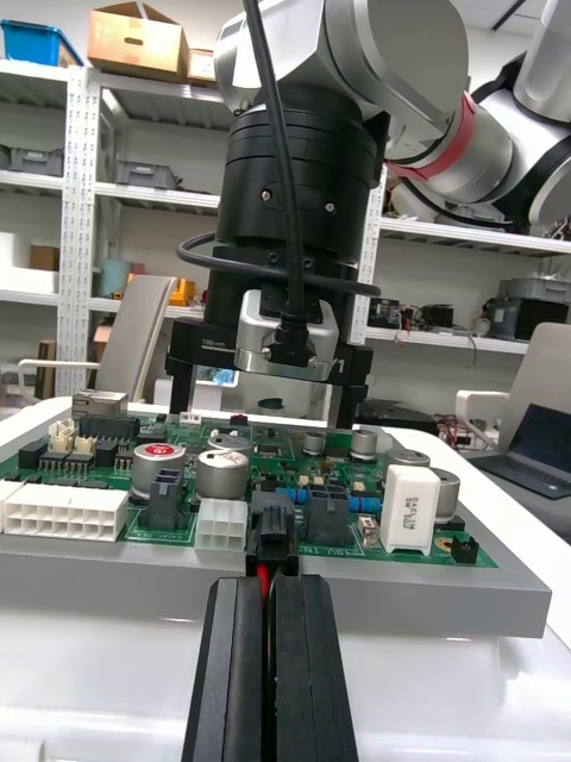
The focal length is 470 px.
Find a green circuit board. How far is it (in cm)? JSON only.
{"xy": [278, 456], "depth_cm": 22.5}
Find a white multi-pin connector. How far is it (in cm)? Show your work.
Position in the image: (29, 508)
Edges: (63, 538), (67, 487)
Span in the image = √((67 - 63)² + (538 - 487)²) = 51 px
Real span ≈ 1.6 cm
Distance = focal length · real span / span in the image = 470 · 1.6 / 51 = 14.7 cm
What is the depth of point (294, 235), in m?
0.20
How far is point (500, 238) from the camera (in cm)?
254.7
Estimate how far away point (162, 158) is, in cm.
267.7
